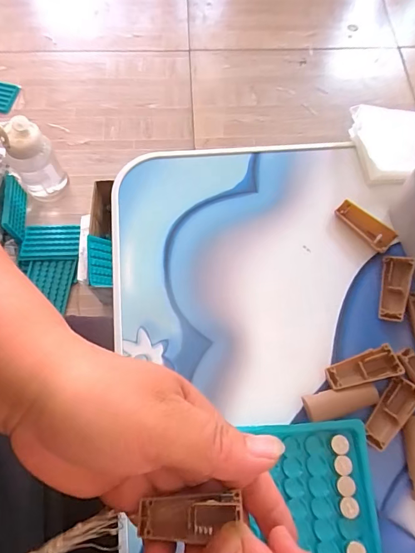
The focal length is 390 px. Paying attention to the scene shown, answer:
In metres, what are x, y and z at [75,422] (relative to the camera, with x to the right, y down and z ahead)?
(-0.051, 0.056, 0.153)

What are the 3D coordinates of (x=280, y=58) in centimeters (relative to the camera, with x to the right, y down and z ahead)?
(20.3, -60.4, 105.1)

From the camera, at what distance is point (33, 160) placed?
74.8cm

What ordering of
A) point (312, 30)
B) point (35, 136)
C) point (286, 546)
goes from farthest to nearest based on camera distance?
point (312, 30), point (35, 136), point (286, 546)

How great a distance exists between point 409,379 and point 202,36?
1.16 meters

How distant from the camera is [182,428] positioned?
0.528 ft

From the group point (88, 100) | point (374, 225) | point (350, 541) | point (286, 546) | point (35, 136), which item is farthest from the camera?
point (88, 100)

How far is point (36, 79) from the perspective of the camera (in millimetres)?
997

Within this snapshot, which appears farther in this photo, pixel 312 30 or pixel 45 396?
pixel 312 30

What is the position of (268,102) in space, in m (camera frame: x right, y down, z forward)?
(0.162, -0.463, 1.014)

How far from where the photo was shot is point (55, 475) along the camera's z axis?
18.4 cm

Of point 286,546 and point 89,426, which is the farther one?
point 286,546

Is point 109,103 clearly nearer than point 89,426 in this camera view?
No

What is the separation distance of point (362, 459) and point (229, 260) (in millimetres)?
159

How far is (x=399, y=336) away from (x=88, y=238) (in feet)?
1.88

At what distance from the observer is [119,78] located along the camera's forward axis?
1013mm

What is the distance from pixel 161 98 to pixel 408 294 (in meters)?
0.90

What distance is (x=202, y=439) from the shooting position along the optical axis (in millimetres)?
162

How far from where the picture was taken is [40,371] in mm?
162

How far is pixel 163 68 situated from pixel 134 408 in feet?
3.49

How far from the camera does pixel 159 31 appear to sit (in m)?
1.05

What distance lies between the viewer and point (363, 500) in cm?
24.6

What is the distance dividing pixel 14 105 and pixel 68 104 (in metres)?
0.14
